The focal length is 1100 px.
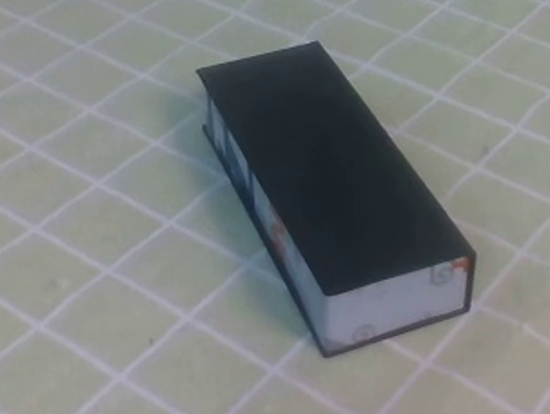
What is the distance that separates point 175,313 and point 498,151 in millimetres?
192

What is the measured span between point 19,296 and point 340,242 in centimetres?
14.5

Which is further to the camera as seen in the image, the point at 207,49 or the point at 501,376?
the point at 207,49

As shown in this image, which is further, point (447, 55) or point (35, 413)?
point (447, 55)

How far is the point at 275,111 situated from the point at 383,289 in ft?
0.407

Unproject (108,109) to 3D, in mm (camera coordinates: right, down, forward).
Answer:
(-88, -52, 591)

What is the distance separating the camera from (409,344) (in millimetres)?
461

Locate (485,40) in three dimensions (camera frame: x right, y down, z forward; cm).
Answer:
(12.3, -9.8, 63.6)

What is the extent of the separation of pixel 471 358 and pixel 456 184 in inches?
4.48

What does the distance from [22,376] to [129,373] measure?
4.2 cm

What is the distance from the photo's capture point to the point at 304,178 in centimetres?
48.6

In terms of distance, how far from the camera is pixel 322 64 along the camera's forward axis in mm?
554

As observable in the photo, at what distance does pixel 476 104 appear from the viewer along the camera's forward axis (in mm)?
592

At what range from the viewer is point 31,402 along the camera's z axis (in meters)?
0.445

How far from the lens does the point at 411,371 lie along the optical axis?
1.477 feet

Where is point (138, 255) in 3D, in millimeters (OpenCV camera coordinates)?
(-62, 22, 508)

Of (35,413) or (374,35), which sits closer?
(35,413)

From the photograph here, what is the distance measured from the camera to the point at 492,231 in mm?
515

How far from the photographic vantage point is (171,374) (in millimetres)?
453

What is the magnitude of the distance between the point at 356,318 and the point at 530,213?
12.8cm

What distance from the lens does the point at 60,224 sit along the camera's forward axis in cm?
52.5
